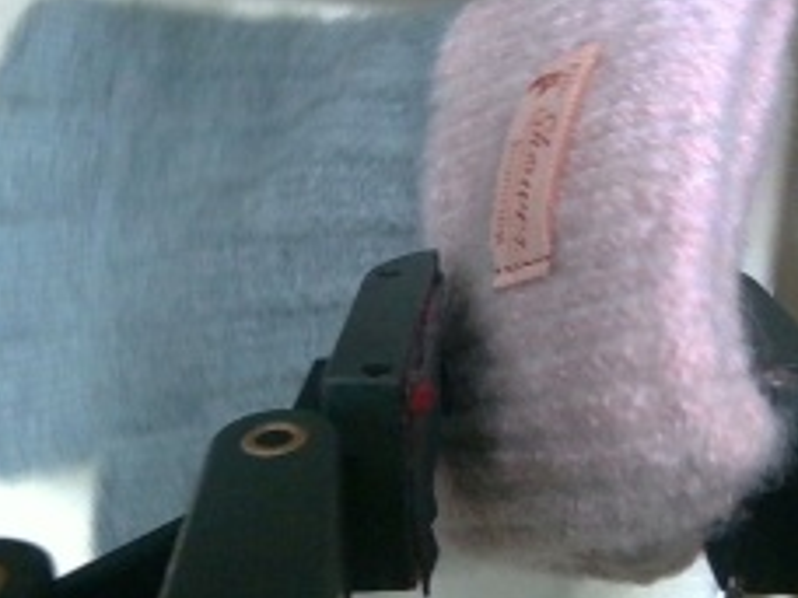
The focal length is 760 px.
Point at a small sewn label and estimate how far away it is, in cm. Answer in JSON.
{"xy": [530, 166], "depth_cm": 9.1}
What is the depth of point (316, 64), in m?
0.16
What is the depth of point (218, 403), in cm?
13.7
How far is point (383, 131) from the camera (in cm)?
13.9
